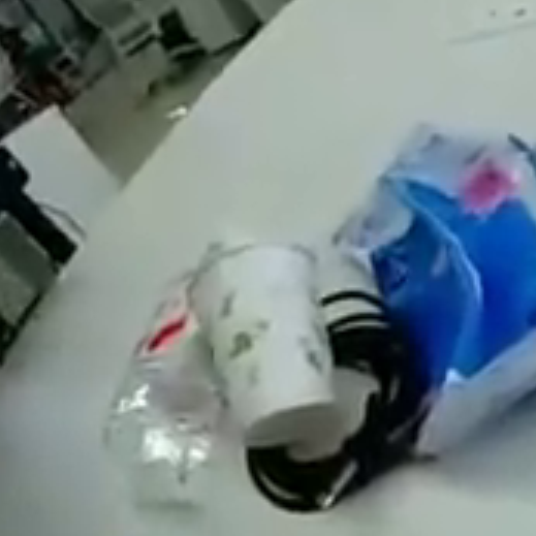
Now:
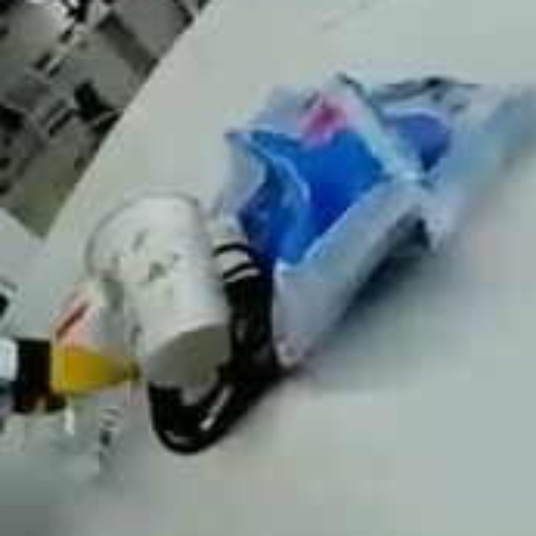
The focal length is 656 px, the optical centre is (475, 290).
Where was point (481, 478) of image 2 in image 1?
out of view
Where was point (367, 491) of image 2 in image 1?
out of view
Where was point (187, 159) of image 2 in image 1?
[297, 153]
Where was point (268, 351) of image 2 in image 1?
[402, 434]
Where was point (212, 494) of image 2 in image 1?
out of view
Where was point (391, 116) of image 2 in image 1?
out of view
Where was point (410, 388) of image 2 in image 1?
out of view
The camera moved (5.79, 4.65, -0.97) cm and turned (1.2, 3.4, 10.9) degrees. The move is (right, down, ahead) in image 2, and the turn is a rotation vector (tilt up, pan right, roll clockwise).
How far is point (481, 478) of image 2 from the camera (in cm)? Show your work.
Same point in image 1: out of view, so can't triangulate
Depth ≈ 21.1 cm
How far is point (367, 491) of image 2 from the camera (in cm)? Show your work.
Same point in image 1: out of view, so can't triangulate
Depth ≈ 23.1 cm
